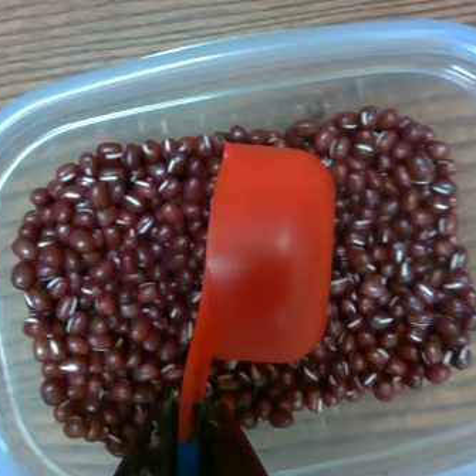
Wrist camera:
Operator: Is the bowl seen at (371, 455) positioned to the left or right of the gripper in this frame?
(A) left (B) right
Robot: (B)
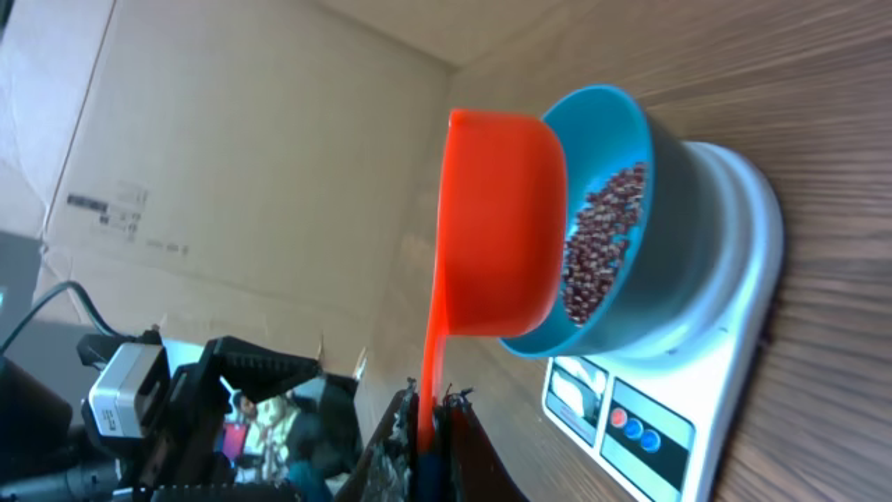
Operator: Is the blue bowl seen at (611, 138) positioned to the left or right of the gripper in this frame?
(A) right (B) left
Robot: (A)
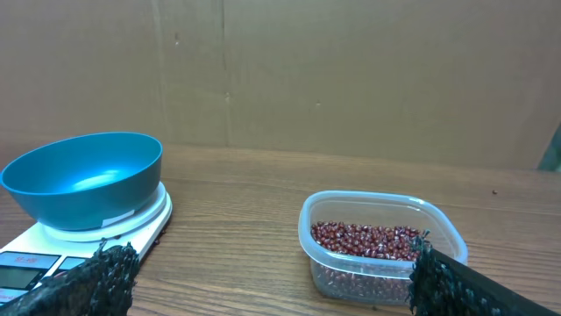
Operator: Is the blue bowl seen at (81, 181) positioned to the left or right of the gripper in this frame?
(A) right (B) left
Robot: (B)
